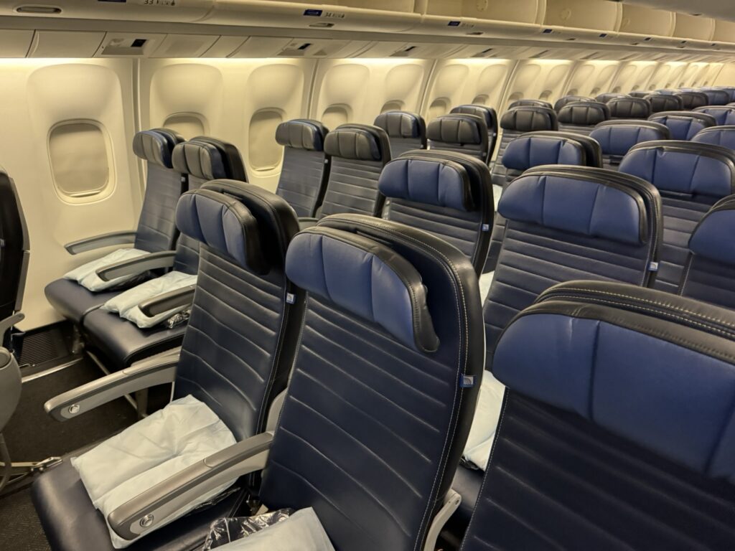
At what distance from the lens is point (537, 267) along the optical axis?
2.10m

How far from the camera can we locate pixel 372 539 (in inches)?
50.8

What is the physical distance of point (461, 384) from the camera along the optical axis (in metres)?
1.14

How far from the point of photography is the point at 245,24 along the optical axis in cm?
338

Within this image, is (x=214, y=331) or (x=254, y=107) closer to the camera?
(x=214, y=331)

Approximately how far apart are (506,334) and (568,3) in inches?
289

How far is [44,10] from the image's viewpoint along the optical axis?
8.32 feet

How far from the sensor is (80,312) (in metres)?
2.89

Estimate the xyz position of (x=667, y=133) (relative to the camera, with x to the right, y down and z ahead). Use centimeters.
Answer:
(230, -109, 376)

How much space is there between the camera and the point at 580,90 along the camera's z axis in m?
12.5

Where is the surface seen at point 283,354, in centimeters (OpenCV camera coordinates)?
(-28, 26, 164)

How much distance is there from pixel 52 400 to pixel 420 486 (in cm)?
135

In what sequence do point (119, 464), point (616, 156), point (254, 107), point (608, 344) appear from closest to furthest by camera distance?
point (608, 344) < point (119, 464) < point (616, 156) < point (254, 107)

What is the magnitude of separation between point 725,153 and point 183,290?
2817 mm

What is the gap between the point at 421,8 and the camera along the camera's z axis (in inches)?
175

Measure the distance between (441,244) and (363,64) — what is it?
18.2 ft

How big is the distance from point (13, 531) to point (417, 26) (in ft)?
14.9

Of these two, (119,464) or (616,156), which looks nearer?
(119,464)

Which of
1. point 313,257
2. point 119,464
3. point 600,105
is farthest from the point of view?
point 600,105

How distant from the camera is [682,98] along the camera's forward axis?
821cm

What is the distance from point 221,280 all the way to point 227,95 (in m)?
3.35

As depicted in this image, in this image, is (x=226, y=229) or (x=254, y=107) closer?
(x=226, y=229)

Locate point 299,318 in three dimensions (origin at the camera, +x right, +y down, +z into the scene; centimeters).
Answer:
(-23, 15, 166)
